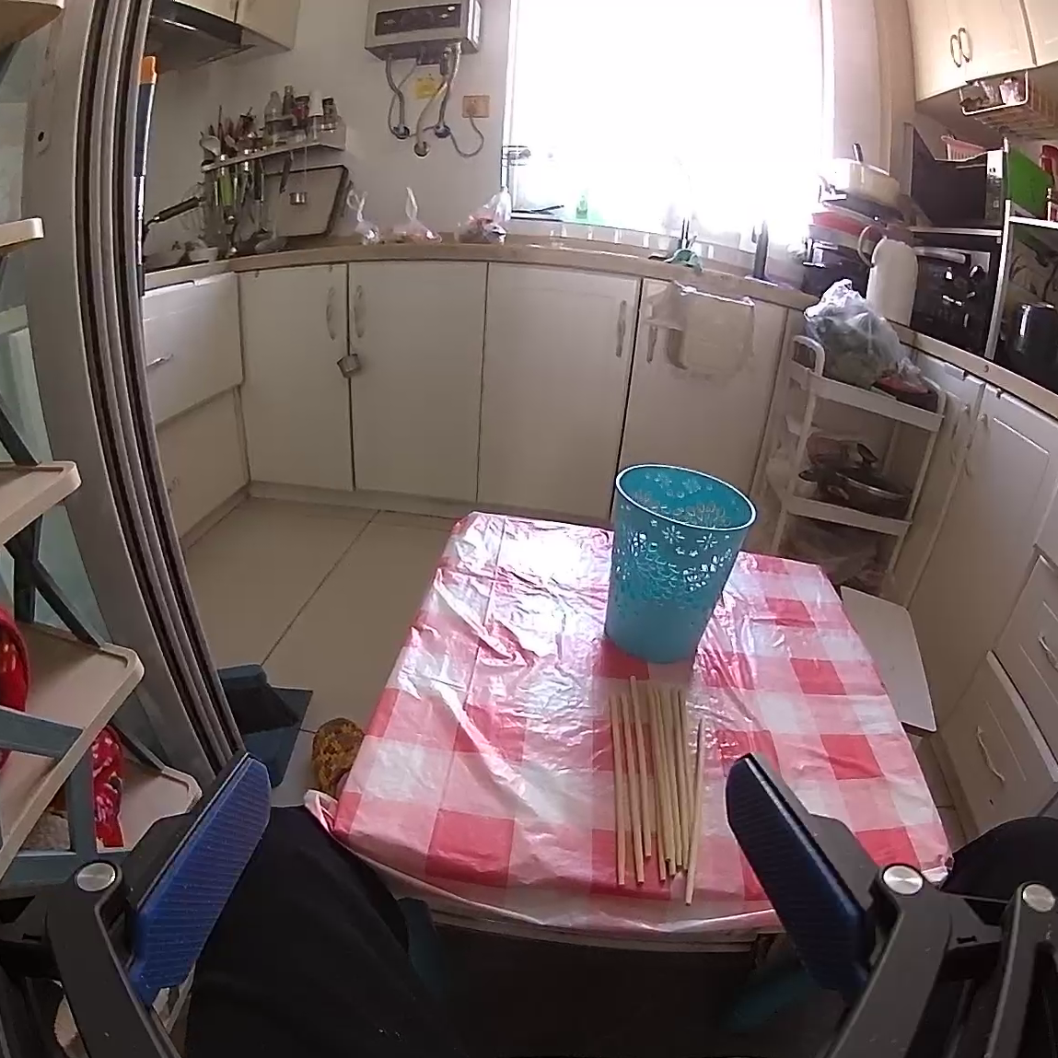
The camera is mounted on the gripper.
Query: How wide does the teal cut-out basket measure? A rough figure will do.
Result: 109 mm
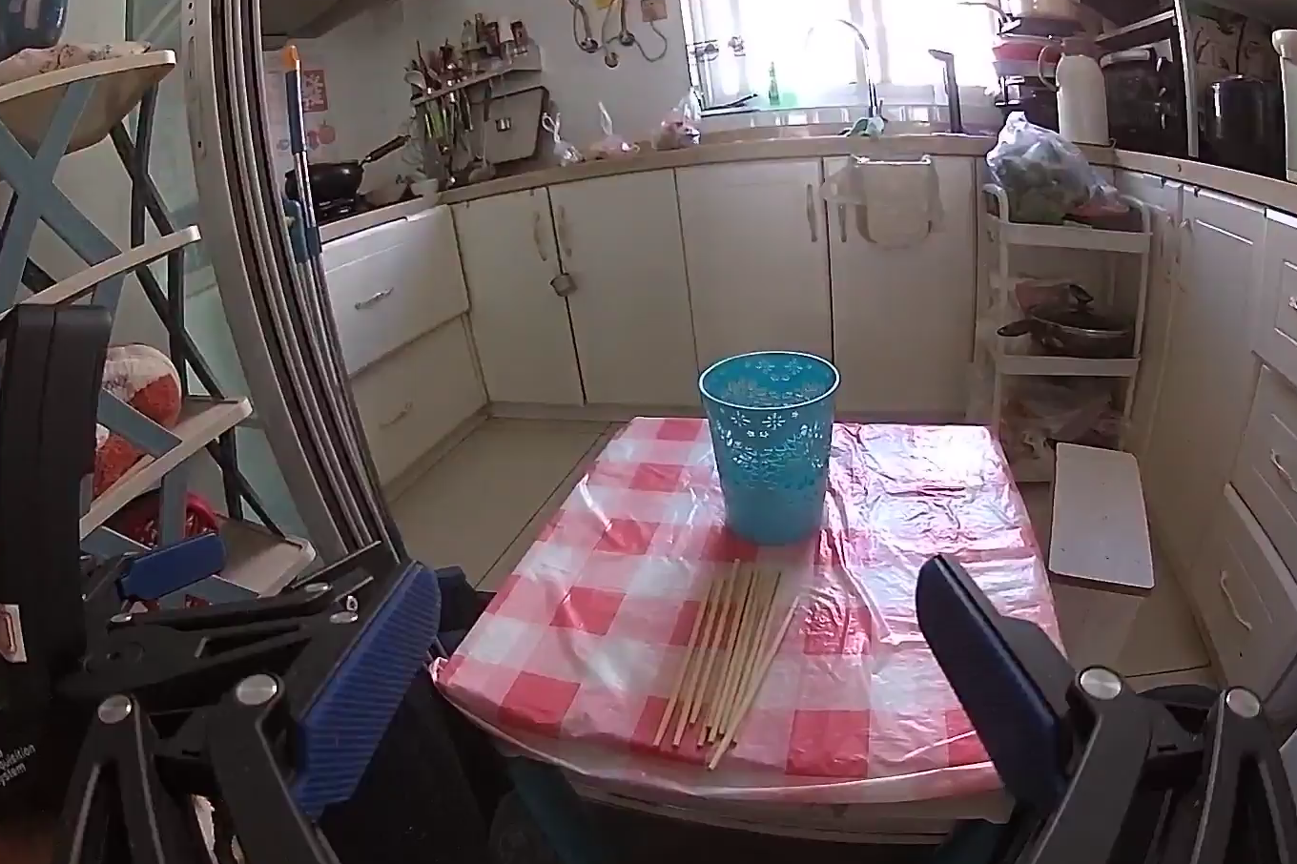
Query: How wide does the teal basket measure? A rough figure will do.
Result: 108 mm
